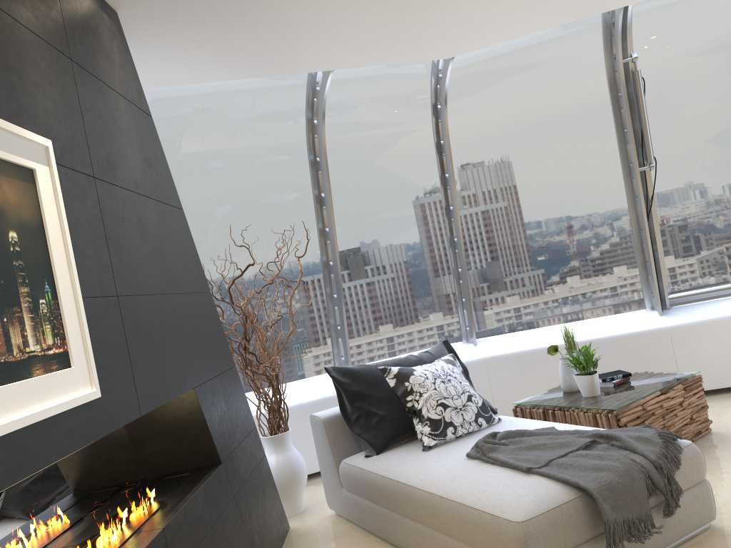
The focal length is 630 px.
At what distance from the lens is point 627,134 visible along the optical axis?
5.19 meters

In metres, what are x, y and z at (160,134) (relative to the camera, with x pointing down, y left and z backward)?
(-1.07, 1.56, -4.84)

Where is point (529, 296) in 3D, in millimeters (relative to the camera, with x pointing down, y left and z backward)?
(212, -1546, -5975)

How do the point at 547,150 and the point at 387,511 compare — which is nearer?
the point at 387,511

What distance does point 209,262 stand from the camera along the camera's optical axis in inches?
206

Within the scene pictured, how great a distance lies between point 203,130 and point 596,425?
3547mm

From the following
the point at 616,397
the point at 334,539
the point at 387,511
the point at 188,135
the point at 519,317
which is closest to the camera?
the point at 387,511

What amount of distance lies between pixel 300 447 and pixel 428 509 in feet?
7.41

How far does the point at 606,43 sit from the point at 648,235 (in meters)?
1.60

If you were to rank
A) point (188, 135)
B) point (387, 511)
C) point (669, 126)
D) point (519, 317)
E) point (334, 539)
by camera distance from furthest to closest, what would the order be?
point (519, 317)
point (669, 126)
point (188, 135)
point (334, 539)
point (387, 511)

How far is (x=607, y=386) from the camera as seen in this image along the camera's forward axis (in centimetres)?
445

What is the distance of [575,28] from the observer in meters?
5.01

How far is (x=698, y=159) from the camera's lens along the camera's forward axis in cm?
534

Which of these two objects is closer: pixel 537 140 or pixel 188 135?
pixel 188 135

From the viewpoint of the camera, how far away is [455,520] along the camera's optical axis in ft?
9.45

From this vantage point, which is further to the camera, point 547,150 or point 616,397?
point 547,150

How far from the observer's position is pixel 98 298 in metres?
2.10

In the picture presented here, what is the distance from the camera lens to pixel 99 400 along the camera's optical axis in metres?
1.97

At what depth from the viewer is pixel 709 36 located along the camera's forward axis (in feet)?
16.5

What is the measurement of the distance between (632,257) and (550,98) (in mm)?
1607

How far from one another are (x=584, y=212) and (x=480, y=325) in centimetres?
143

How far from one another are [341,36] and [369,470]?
2515 mm

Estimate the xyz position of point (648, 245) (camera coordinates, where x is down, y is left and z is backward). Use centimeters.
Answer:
(-24, -238, -532)
